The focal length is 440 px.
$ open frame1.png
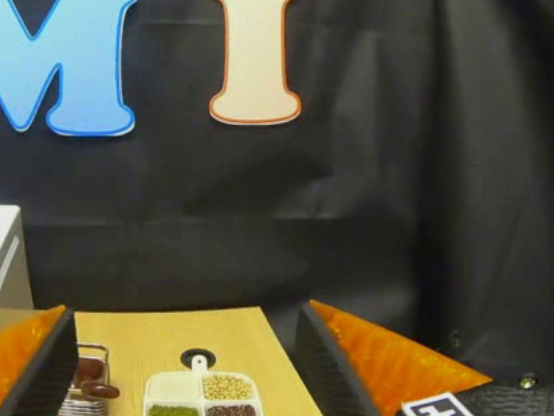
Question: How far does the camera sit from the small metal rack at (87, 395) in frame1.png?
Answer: About 17.0 in

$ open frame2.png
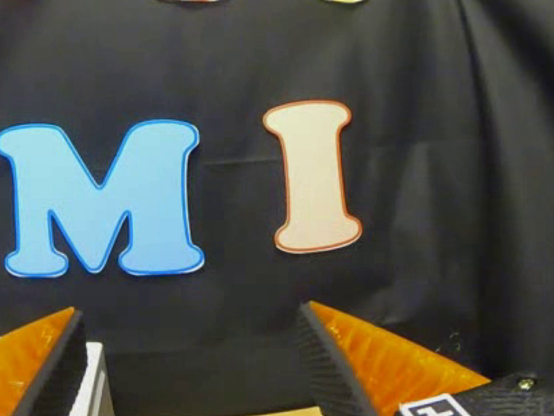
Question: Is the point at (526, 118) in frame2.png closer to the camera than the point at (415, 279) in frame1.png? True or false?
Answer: True

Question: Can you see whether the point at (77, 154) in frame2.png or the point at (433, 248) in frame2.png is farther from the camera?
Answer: The point at (433, 248) in frame2.png

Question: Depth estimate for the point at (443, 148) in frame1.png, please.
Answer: About 30.1 in

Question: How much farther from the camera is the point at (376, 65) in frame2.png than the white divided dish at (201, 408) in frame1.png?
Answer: 10.7 in

